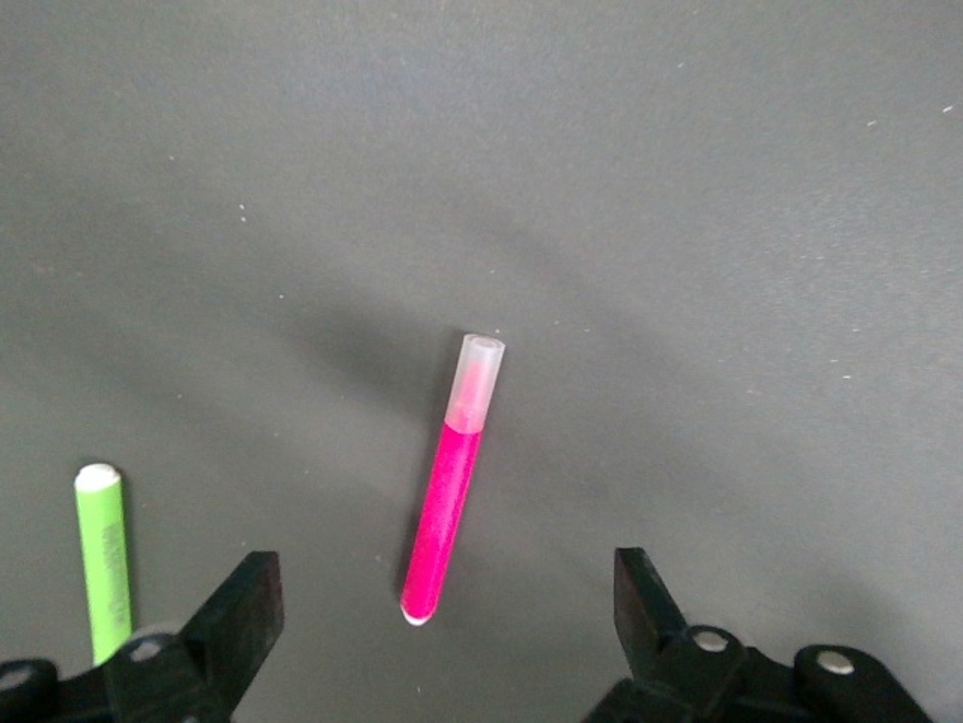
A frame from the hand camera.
1. Where in the image do you see the green marker, and how far from the camera (in cm)?
(104, 559), 23.9 cm
2. Forward gap along the gripper's pointing direction between gripper tips and the pink marker? Tell me briefly.
Roughly 6.2 cm.
